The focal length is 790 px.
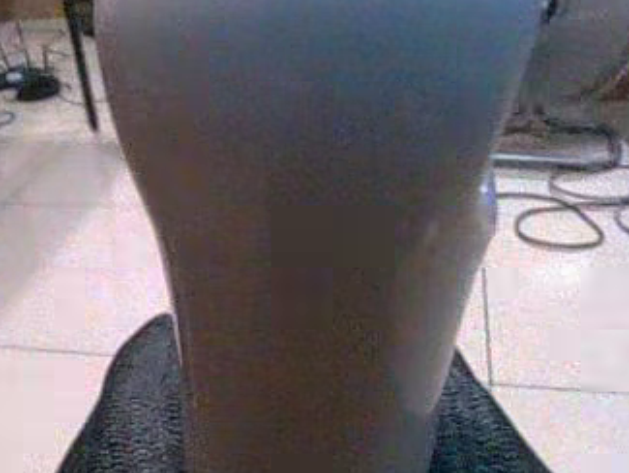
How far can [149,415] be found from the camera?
0.208 feet

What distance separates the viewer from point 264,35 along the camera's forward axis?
0.196 feet

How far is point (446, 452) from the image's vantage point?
0.218ft

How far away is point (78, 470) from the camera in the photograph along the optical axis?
0.204 feet

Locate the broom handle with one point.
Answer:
(333, 223)
